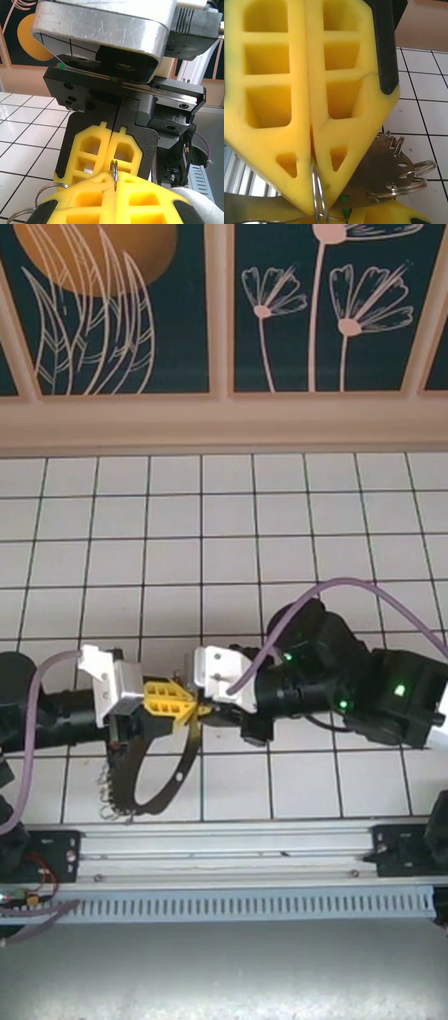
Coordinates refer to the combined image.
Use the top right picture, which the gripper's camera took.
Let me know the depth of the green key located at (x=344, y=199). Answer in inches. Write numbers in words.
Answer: Three inches.
